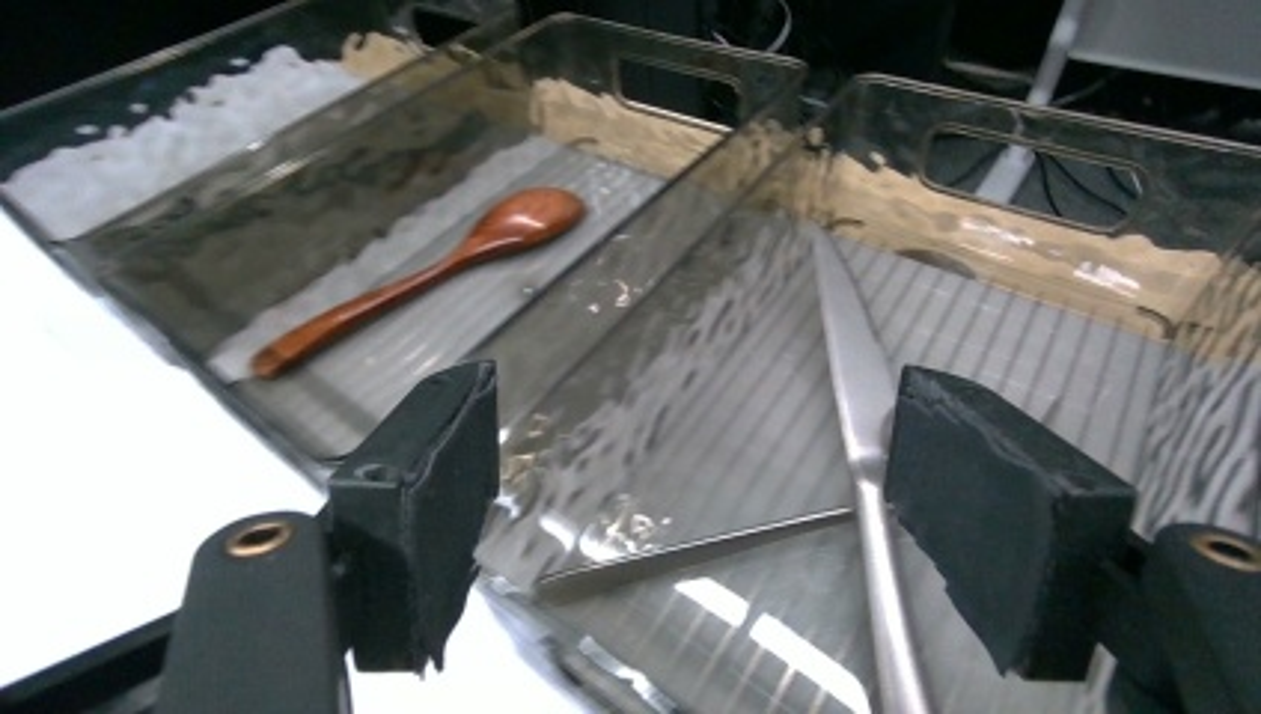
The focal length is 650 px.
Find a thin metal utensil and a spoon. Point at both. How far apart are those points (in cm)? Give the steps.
Thin metal utensil: at (863, 388), depth ≈ 24.6 cm
Spoon: at (536, 215), depth ≈ 33.3 cm
Difference across the image ≈ 16.1 cm
Depth difference = 33.3 - 24.6 = 8.7 cm
Total distance = √(difference across the image² + depth difference²) = √(16.1² + 8.7²) = 18.3 cm
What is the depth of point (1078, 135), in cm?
24.6
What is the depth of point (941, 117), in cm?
27.1
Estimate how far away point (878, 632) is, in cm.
19.1
